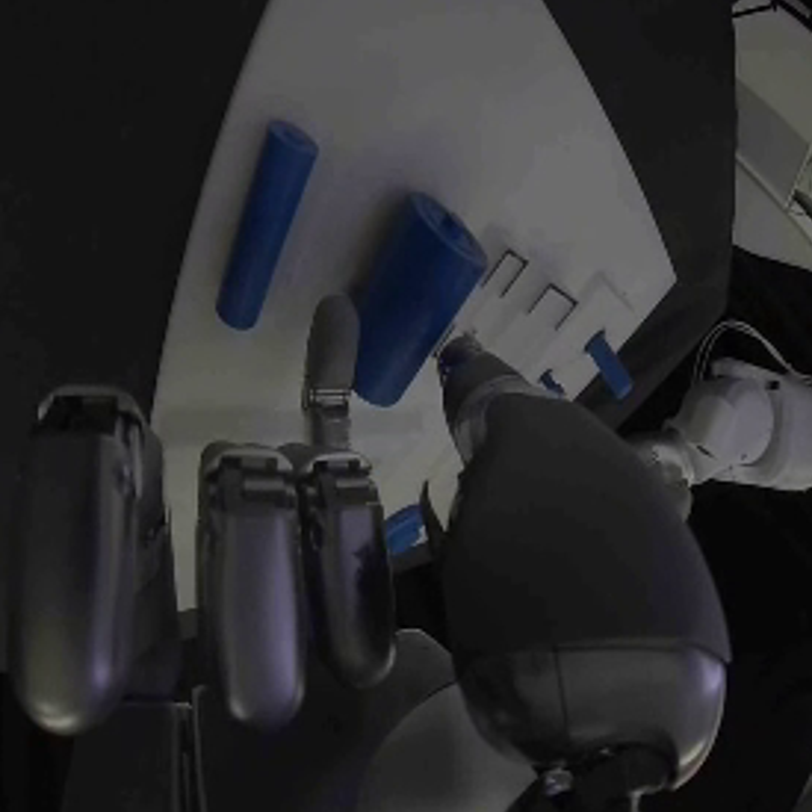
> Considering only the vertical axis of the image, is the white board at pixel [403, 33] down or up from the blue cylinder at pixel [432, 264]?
up
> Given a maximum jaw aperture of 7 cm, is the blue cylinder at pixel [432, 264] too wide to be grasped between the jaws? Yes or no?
no
